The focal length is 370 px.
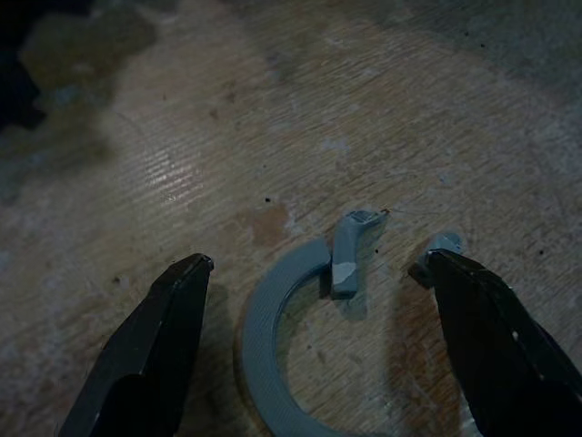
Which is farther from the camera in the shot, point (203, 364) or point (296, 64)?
point (296, 64)

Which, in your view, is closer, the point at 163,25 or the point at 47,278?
the point at 47,278

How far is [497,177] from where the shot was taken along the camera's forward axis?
144mm

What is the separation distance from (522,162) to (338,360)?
0.108m

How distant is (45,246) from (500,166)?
6.58 inches

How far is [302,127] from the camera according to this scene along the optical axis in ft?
0.485

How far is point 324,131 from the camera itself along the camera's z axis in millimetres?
148

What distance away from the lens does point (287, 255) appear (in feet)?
0.389

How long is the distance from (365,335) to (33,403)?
0.310 ft

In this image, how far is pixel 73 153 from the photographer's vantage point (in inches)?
5.33

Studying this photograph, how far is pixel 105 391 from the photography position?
0.061 metres

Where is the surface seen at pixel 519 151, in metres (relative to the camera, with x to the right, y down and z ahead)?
(0.092, -0.027, 0.150)

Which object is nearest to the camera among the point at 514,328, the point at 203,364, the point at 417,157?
the point at 514,328

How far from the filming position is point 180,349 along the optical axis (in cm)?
8.0

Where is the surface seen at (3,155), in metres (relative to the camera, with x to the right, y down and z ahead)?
(-0.105, -0.023, 0.133)

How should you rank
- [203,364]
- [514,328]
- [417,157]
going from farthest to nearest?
[417,157], [203,364], [514,328]

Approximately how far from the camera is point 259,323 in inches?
4.23

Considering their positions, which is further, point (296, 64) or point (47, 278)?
point (296, 64)

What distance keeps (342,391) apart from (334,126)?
9.7 centimetres

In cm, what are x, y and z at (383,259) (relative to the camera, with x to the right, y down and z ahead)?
(3.0, 1.4, 12.6)

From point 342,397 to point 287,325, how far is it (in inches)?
1.01

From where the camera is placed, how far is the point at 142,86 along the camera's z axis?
15.2 centimetres

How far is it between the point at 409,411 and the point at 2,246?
13.6cm
